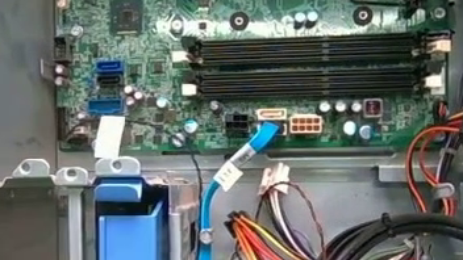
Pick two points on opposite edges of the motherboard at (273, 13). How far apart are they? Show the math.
Actual span ≈ 24.8 cm
Opposite edges: (57, 13), (450, 13)
Span in pixels = 450 − 57 = 393 px
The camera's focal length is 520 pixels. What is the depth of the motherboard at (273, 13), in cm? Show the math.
Depth = focal length × actual span / span in pixels = 520 × 24.8 / 393 = 32.8 cm
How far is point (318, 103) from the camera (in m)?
0.324
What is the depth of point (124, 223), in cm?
19.8
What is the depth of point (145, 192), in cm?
20.0
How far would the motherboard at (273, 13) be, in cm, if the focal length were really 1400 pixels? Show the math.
Depth = focal length × actual span / span in pixels = 1400 × 24.8 / 393 = 88.3 cm
